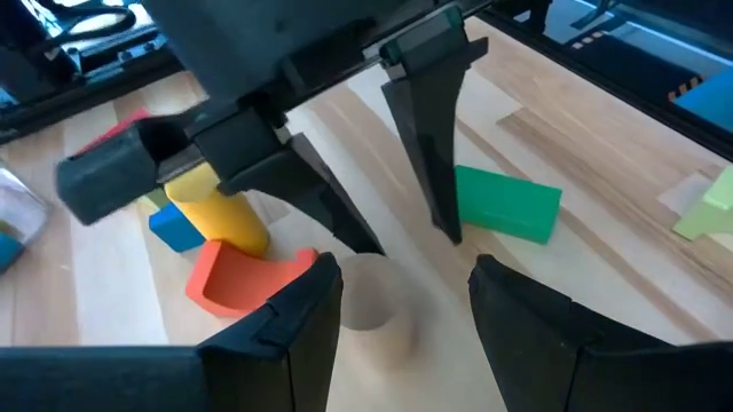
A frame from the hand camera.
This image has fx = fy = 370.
- In the wrist camera, up or down from the end effector centerline, how far is the red arch at [245, 276], in inches?
- down by 1.6 inches
- left or right of the gripper, the blue block at [175, 227]?
- left
- Which way is the green block at [506, 203] from the gripper, left or right?
- right
- What's the distance between the gripper's fingertips and the yellow cylinder at [212, 208], in inches?
- 4.2 inches
- Is the gripper going to be short of the red arch at [245, 276] even after moving 6.9 inches in the direction it points? Return a boolean.
- false
- Report the distance the blue block at [175, 227] lies ahead of the fingertips along the gripper's heading. In inches, please.
- 3.7 inches
- Advance the TCP 6 inches along its approach direction: would it remain short of the green block at [506, 203]? Return a boolean.
- false
- How far to the left or right of where the gripper is pointing is the red arch at [245, 276], in inches?
- left by 2.9 inches
